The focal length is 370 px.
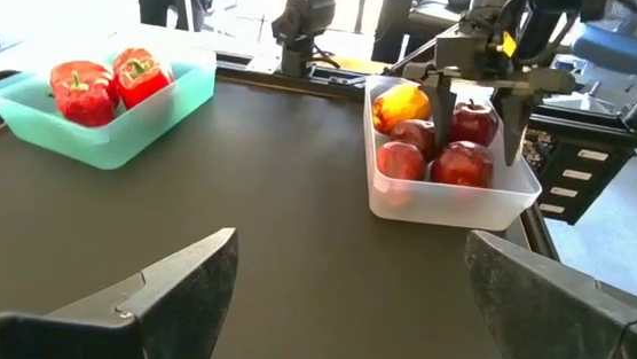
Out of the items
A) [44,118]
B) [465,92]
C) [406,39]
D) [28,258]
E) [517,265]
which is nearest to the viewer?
[517,265]

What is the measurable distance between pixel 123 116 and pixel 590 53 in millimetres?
2865

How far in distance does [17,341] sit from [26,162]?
52.1 cm

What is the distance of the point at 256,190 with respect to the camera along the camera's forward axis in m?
0.45

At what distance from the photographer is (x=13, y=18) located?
271.7 cm

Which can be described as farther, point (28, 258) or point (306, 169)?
point (306, 169)

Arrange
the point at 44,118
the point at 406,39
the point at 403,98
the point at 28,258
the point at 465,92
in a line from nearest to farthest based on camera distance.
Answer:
the point at 28,258, the point at 44,118, the point at 403,98, the point at 465,92, the point at 406,39

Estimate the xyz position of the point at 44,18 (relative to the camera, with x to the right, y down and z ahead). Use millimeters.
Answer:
(-2101, -1227, 2799)

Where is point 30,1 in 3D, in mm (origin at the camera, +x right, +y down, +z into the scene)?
(-2361, -1455, 2999)

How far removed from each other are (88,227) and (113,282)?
0.268 ft

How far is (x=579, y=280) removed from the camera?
74 mm

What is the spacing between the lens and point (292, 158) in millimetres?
510

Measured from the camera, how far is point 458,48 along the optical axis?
15.03 inches

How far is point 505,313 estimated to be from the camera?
88 millimetres

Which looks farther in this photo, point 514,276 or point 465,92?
point 465,92

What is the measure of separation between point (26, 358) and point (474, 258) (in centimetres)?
9.9

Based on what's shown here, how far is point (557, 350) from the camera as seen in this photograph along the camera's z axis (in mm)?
72

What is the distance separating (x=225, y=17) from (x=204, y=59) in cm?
249.1

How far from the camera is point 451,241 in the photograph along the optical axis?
0.42m

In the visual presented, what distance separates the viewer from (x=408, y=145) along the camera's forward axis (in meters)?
0.45

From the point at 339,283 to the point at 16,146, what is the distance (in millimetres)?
448

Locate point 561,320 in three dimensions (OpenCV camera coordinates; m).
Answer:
(0.047, 0.027, 0.070)

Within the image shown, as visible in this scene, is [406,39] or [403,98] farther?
[406,39]
